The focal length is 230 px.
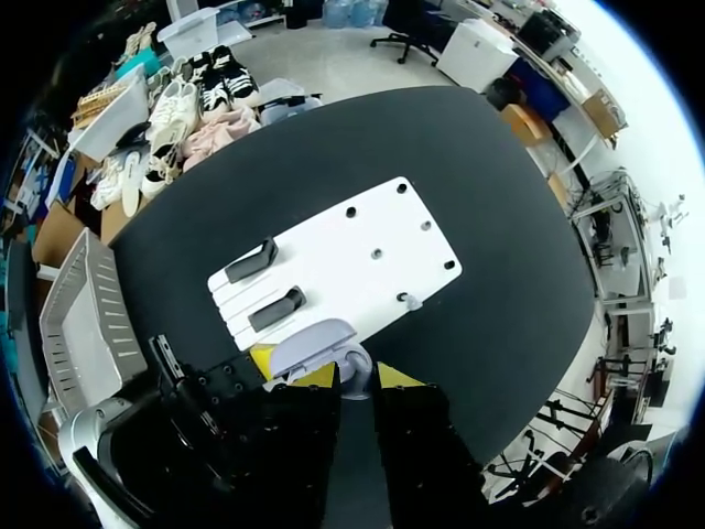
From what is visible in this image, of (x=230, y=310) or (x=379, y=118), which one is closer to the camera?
(x=230, y=310)

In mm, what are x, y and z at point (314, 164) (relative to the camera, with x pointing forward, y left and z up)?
(296, 60, 157)

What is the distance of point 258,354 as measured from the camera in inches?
4.51

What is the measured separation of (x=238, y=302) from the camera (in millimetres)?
249

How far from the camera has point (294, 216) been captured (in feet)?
0.923

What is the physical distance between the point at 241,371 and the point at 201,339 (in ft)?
0.618

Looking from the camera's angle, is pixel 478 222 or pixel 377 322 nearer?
pixel 377 322

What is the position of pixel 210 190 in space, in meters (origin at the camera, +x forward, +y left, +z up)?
(0.269, 0.210, 0.124)

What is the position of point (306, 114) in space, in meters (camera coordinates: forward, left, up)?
(0.308, 0.083, 0.268)

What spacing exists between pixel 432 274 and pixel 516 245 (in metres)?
0.190

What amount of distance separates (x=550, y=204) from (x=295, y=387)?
578 mm

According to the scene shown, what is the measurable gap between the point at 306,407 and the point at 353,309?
7.19 inches

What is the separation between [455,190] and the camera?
1.065 ft

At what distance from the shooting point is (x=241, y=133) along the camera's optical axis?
0.464 meters

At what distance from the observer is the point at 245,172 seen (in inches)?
11.02

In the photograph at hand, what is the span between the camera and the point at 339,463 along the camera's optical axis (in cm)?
24.4

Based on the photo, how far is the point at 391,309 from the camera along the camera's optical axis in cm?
27.6

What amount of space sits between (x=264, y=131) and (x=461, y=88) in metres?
0.466

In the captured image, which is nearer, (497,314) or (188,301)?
(188,301)

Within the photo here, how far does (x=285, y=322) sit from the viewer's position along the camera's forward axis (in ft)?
0.834

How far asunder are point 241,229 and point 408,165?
25.4 cm
